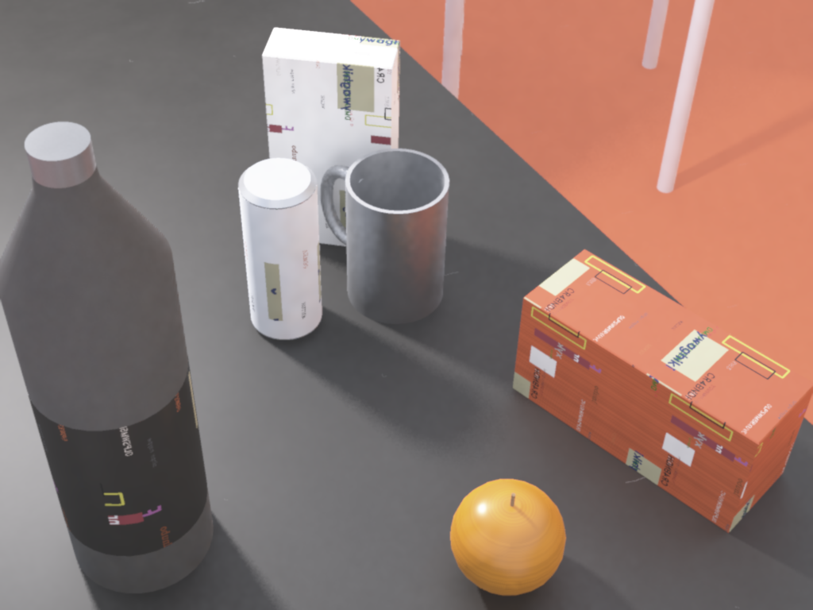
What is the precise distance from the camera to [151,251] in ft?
2.020

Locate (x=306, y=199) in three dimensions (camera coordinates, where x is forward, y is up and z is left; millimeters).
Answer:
(830, 70, 67)

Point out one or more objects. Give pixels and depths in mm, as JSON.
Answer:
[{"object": "bottle", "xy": [106, 369], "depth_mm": 621}, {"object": "can", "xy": [282, 247], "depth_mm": 847}]

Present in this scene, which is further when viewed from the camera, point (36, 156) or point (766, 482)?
point (766, 482)

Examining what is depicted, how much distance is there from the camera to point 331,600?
29.88 inches

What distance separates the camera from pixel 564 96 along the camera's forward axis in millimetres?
2329

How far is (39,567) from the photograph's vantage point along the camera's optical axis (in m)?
0.772

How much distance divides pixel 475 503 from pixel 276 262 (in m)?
0.229

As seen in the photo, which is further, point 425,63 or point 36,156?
point 425,63

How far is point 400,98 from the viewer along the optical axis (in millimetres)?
1140

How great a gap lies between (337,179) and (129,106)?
280 mm

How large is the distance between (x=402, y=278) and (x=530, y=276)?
4.91 inches

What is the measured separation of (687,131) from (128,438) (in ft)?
5.812

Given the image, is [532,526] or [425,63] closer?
[532,526]

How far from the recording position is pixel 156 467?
68.8cm

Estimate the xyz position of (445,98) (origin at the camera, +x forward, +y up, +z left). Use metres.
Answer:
(1.141, 0.191, -0.035)

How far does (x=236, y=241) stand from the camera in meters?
0.994

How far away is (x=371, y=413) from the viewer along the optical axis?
2.845 feet
